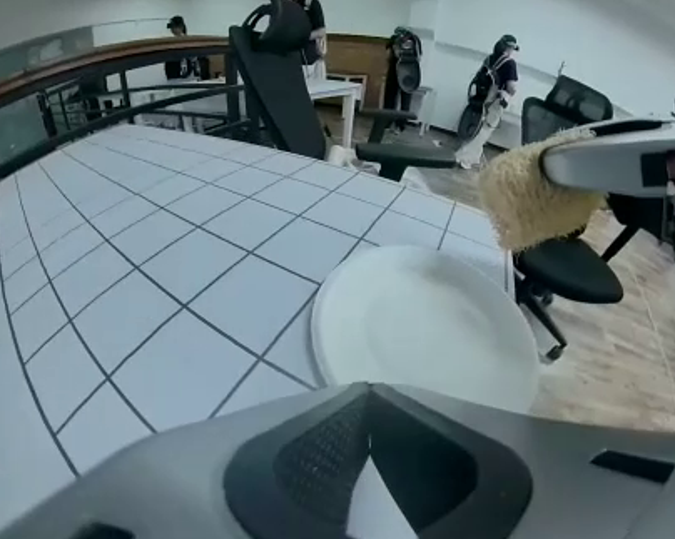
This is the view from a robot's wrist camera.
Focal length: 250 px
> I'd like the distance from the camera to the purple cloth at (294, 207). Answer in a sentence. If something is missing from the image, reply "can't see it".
can't see it
